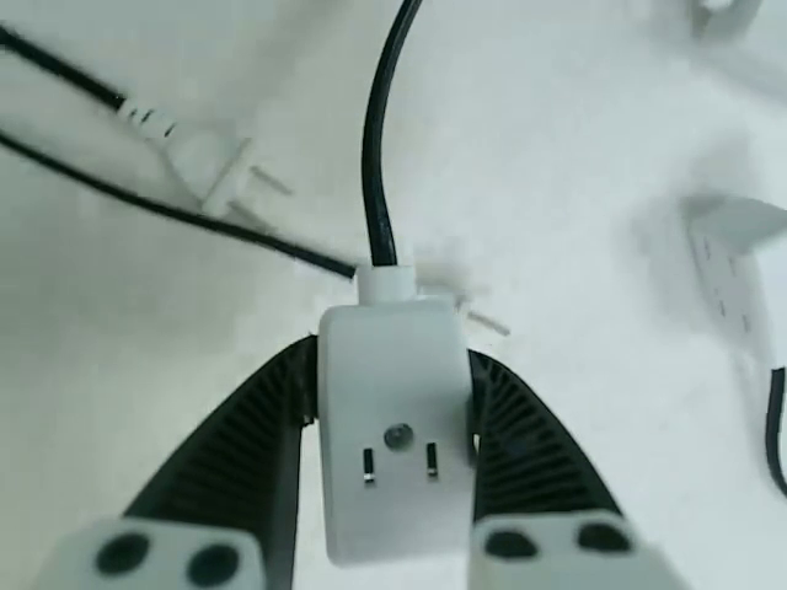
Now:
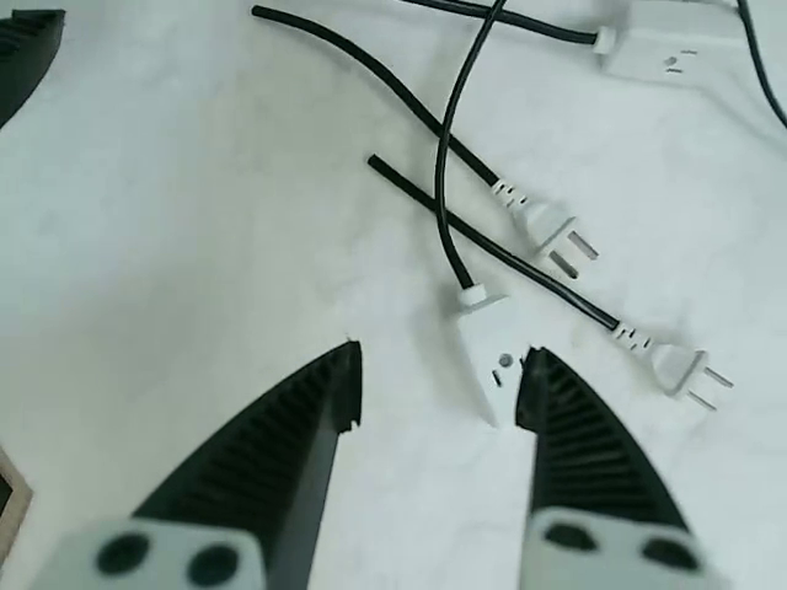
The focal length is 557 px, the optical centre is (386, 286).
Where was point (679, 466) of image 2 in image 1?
hidden
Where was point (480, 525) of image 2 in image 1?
hidden
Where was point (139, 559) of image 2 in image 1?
on the gripper
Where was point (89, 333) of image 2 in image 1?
out of view
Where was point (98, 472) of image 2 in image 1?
out of view
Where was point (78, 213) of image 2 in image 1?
out of view
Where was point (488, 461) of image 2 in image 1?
hidden
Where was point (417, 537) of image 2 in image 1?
hidden
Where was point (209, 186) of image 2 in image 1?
out of view
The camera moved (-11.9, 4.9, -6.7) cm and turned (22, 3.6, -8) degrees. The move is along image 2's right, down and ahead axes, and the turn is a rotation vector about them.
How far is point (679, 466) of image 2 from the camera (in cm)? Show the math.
Same point in image 1: hidden, so can't triangulate
Estimated depth ≈ 23.5 cm
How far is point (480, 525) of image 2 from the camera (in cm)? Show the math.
Same point in image 1: hidden, so can't triangulate
Estimated depth ≈ 22.6 cm
